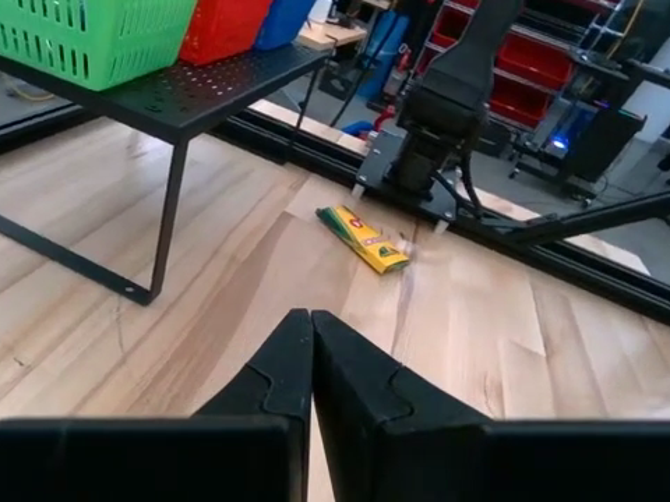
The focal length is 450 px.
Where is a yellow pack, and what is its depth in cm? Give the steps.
Pixel: (370, 244)
Edges: (331, 208), (397, 269)
Apparent size = sqrt((397 - 331)**2 + (269 - 208)**2) = 90 px
True size ~ 9.4 cm
Distance = focal length * true size / apparent size = 450 * 9.4 / 90 = 47.0 cm
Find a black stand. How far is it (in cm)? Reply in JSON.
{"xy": [172, 106], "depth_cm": 25.9}
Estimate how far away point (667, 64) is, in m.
3.011
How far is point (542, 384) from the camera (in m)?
0.370
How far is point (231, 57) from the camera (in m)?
0.370
